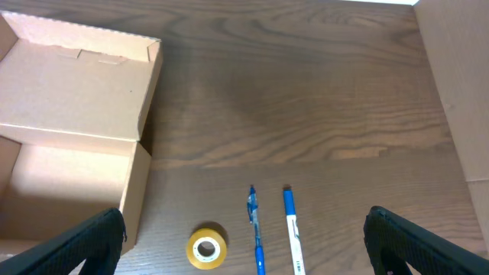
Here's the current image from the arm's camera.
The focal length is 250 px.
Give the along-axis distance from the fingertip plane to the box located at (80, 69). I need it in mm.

roughly 264 millimetres

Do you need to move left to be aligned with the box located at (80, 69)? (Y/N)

Y

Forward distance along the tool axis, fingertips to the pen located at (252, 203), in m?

roughly 0.241 metres

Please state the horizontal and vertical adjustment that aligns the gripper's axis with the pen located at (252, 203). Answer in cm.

right: 1.4 centimetres, down: 18.9 centimetres

